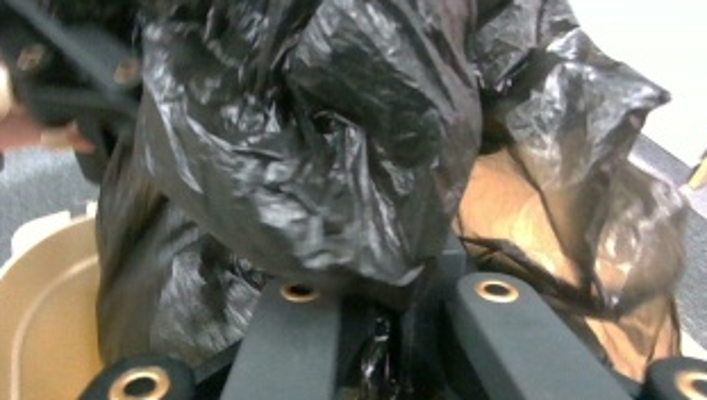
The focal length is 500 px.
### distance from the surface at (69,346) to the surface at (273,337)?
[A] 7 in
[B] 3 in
A

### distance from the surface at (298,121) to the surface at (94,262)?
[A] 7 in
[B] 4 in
A

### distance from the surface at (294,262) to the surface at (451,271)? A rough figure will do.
1 in.

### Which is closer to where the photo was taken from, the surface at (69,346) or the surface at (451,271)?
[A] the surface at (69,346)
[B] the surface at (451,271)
B

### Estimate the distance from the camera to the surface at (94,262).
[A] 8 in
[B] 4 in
A

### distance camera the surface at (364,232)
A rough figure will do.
3 in.

